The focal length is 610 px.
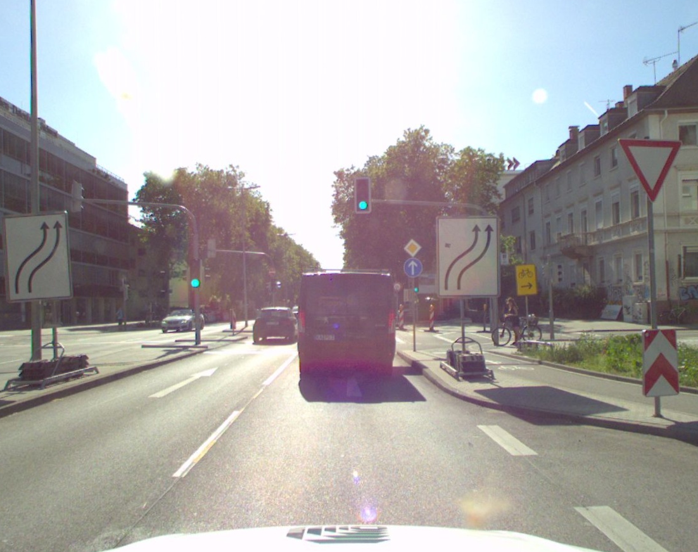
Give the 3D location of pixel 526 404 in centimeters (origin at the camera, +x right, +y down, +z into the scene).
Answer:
(239, 173, 841)

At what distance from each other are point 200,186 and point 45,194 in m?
18.6

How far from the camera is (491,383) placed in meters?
10.6

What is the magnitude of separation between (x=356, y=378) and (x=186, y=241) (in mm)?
60450

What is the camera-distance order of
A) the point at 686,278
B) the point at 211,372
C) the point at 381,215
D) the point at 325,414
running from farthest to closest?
the point at 381,215
the point at 686,278
the point at 211,372
the point at 325,414

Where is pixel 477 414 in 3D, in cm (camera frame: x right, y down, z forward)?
(167, 181, 814)

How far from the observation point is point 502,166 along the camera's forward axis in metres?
65.9

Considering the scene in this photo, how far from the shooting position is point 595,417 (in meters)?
7.37

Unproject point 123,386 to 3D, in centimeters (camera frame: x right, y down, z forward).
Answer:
(-424, 204, 1132)

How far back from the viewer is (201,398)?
31.4 ft

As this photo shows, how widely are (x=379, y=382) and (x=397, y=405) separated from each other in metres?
2.87

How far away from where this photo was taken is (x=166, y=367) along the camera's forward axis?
48.4 ft

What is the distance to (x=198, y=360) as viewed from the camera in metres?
16.5

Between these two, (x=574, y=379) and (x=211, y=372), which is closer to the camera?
(x=574, y=379)

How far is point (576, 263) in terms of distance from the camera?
45889 millimetres

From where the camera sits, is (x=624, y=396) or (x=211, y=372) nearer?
(x=624, y=396)

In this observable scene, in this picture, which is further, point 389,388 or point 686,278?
point 686,278

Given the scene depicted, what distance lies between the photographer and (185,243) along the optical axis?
69052mm

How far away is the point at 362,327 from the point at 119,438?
6.20 m

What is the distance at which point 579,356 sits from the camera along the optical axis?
14.7m

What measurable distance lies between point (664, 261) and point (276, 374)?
28306 millimetres

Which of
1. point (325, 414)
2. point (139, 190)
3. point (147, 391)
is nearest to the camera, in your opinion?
point (325, 414)

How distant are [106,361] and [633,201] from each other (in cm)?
3195
